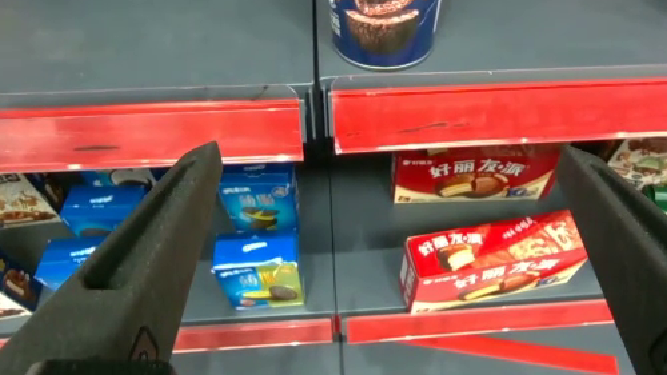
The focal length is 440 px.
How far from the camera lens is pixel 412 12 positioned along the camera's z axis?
9.17 inches

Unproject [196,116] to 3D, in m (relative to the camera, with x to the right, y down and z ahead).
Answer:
(-0.081, -0.043, 0.265)

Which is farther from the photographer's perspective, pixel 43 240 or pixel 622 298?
pixel 43 240

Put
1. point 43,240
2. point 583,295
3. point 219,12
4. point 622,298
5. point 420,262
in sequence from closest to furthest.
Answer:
point 622,298 < point 219,12 < point 420,262 < point 583,295 < point 43,240

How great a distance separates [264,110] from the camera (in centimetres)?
26.1

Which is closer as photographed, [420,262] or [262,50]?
[262,50]

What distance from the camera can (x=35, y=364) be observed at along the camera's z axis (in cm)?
6.4

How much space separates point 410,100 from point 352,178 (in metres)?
0.458

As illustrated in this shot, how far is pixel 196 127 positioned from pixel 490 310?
1.563ft

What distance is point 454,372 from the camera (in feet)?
2.408

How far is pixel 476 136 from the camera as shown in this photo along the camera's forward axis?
0.270m

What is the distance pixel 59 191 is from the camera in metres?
0.658

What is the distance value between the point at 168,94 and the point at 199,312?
40.7cm

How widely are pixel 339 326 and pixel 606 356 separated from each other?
49.0 centimetres

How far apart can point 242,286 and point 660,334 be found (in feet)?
1.657

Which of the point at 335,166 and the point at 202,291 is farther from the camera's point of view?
the point at 335,166

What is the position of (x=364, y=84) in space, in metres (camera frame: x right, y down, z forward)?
(0.019, -0.062, 0.260)

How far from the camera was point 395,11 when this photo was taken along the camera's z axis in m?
0.231

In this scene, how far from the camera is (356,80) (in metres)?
0.260

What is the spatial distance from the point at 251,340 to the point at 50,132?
426 mm

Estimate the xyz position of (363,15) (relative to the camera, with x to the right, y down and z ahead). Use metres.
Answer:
(0.017, -0.094, 0.235)

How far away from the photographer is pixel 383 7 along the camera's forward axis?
0.229 m

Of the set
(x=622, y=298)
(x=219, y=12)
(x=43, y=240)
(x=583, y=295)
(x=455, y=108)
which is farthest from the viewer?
(x=43, y=240)
